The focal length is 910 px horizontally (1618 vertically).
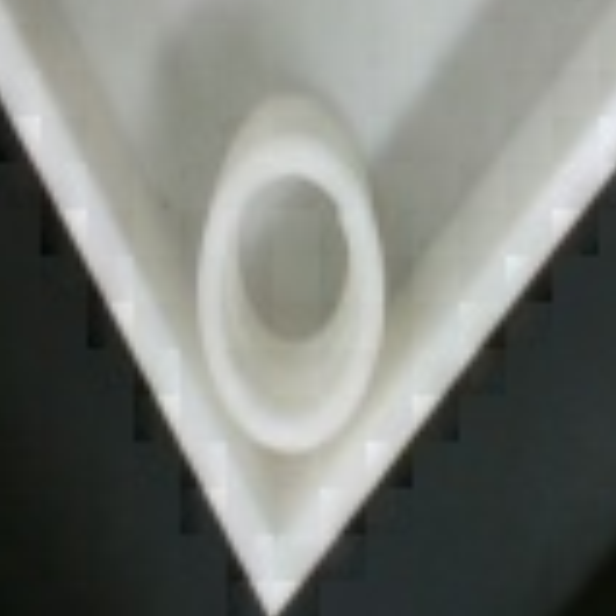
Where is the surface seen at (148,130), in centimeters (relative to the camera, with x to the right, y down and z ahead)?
(-3.1, -2.0, 18.1)

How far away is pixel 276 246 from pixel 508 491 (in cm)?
5.9

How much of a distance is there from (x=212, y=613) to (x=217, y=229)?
66 millimetres

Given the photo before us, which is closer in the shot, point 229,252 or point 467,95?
point 229,252

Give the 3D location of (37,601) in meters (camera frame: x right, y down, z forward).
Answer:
(-0.058, 0.036, 0.200)

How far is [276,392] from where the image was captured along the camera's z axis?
6.52 inches

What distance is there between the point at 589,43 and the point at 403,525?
0.069 meters

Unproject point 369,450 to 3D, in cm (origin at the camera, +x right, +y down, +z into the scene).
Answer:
(1.1, 1.4, 16.1)

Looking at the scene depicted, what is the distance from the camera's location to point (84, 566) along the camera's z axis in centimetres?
19.9

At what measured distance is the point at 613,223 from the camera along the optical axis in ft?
0.616

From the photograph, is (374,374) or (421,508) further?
(421,508)

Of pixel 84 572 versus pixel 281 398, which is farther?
pixel 84 572

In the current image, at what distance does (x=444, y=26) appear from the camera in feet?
0.587

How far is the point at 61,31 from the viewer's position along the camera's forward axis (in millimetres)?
169

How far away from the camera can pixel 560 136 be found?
0.533 ft

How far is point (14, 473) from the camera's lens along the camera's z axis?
194mm

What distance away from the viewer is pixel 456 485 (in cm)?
19.7

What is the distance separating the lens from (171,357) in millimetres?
155

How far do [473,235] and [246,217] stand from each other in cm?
4.6

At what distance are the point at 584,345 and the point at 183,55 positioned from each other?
9.0cm

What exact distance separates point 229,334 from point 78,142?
0.032 metres
